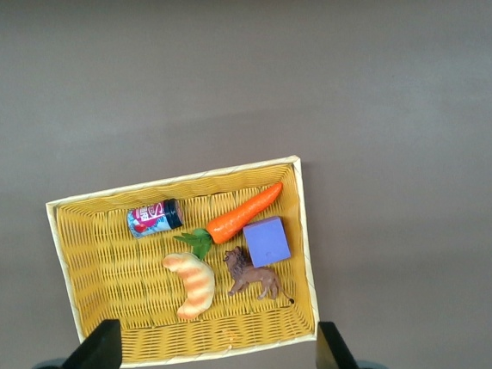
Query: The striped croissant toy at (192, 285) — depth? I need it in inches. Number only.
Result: 21.2
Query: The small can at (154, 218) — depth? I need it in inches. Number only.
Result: 20.3
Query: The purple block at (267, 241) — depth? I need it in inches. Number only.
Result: 19.9
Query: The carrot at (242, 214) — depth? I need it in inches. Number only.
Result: 20.8
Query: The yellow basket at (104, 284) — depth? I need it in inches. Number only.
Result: 22.8
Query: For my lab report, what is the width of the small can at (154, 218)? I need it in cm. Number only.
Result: 4.5
